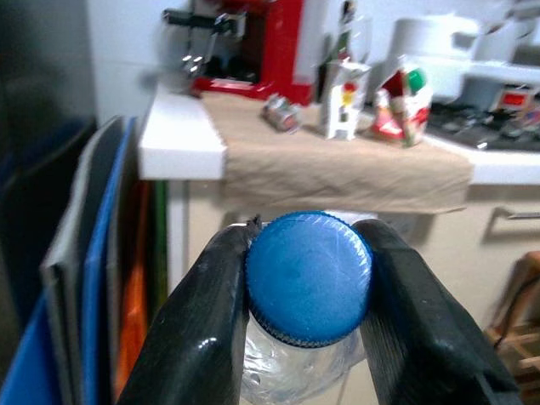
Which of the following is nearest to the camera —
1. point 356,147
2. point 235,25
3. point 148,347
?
point 148,347

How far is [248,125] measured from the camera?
0.457 meters

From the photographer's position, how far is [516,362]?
645 mm

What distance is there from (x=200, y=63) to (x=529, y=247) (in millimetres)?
700

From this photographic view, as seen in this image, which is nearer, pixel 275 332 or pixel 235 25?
pixel 275 332

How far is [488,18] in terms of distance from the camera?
948 mm

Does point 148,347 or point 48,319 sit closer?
point 148,347

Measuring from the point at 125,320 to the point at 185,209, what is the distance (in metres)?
0.134

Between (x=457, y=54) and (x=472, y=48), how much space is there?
44 mm

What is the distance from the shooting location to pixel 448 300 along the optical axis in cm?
6.3

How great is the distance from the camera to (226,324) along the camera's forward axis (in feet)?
0.200

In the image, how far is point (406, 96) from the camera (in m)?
0.467

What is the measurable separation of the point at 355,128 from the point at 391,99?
6.6 cm

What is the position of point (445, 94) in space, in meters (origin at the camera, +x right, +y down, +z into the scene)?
(0.396, -0.245, 0.777)

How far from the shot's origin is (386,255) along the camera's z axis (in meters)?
0.076

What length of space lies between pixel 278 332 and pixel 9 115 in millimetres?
365

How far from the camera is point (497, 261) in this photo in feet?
1.998

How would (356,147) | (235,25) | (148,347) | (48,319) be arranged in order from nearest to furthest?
(148,347)
(48,319)
(356,147)
(235,25)

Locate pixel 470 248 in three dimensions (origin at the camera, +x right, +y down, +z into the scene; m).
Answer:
(0.334, 0.077, 0.571)

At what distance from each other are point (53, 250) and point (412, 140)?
0.444 meters

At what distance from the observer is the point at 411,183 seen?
17.22 inches

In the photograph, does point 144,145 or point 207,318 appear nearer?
point 207,318

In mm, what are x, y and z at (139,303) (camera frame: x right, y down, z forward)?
(-151, 116, 399)
